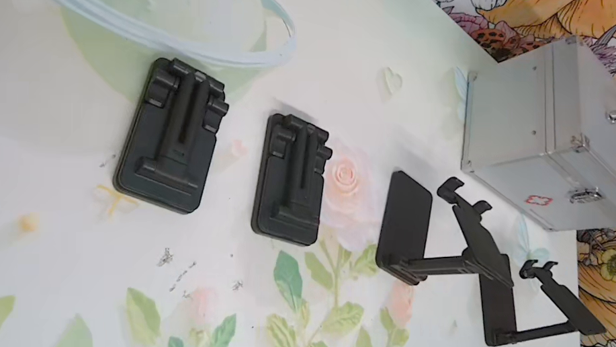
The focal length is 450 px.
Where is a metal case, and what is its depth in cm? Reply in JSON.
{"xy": [567, 160], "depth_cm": 55.9}
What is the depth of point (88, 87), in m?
0.36
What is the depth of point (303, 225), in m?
0.43
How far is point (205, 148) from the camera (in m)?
0.39
